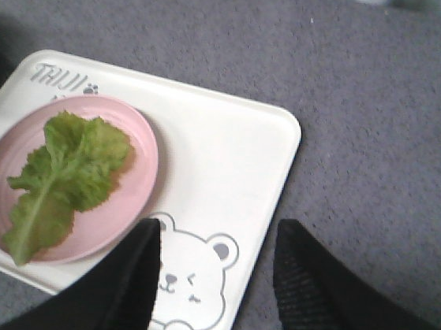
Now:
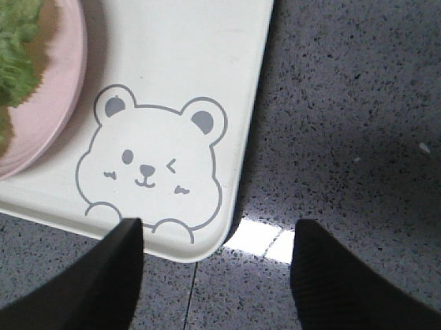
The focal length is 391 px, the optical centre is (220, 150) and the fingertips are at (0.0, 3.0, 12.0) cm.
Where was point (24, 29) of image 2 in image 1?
[112, 163]
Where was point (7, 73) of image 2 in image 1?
[86, 188]
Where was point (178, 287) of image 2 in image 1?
out of view
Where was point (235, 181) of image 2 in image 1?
[238, 299]
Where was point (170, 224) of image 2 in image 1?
[179, 325]
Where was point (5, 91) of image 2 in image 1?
[78, 200]
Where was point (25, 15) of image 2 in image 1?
[114, 154]
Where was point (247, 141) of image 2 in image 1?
[252, 270]
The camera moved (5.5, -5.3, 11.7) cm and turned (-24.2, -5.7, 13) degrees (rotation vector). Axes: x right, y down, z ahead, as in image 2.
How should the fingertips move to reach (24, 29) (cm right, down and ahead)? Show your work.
Match in image 1: (112, 163)
Lens distortion: small
With the camera's turn undone = (112, 163) rotated by (24.2, 5.7, -13) degrees = (134, 15)
Shift in x = 134 − 24 = 110 px
Pixels from centre = 134 − 220 = -86 px
Depth = (focal length × move right − pixels from centre × move ahead) / shift = (391 × 5.5 − (-86) × 11.7) / 110 = (2150.5 − (-1006.2)) / 110 = 3156.7 / 110 = 28.7 cm
Right of the camera = (x − centre x) × depth / focal length = (24 − 220) × 28.7 / 391 = -14.4 cm
Down from the camera = (y − centre y) × depth / focal length = (29 − 150) × 28.7 / 391 = -8.9 cm
Offset = (right, down, depth) − fingertips = (-14.4, -8.9, 28.7) − (0.0, 3.0, 12.0) = (-14.4, -11.9, 16.7) cm
Would closing now pinch that exact spot? no
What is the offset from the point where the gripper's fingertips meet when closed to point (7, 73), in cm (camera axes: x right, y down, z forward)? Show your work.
Match in image 1: (86, 188)
Lens distortion: small
With the camera's turn undone = (86, 188) rotated by (24.2, 5.7, -13) degrees = (118, 47)
Shift in x = 118 − 7 = 111 px
Pixels from centre = 118 − 220 = -102 px
Depth = (focal length × move right − pixels from centre × move ahead) / shift = (391 × 5.5 − (-102) × 11.7) / 111 = (2150.5 − (-1193.4)) / 111 = 3343.9 / 111 = 30.1 cm
Right of the camera = (x − centre x) × depth / focal length = (7 − 220) × 30.1 / 391 = -16.4 cm
Down from the camera = (y − centre y) × depth / focal length = (73 − 150) × 30.1 / 391 = -5.9 cm
Offset = (right, down, depth) − fingertips = (-16.4, -5.9, 30.1) − (0.0, 3.0, 12.0) = (-16.4, -8.9, 18.1) cm
Would closing now pinch that exact spot? no
